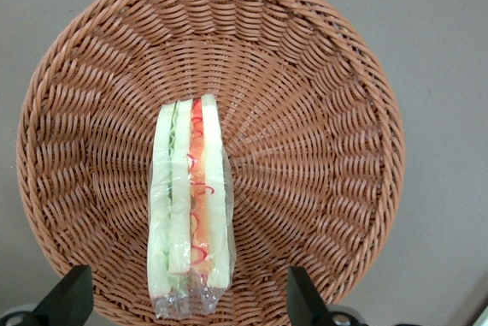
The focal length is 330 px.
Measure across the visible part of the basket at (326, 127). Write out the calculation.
True size ≈ 29.2 cm
Edge pixels: (44, 254), (375, 57)
Apparent size = √((375 - 44)² + (254 - 57)²) = 385 px
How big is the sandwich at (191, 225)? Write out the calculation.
True size ≈ 15.2 cm
Edge pixels: (191, 99), (191, 315)
Apparent size = 315 - 99 = 216 px
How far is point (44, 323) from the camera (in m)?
0.111
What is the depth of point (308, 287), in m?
0.125
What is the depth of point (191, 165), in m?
0.221
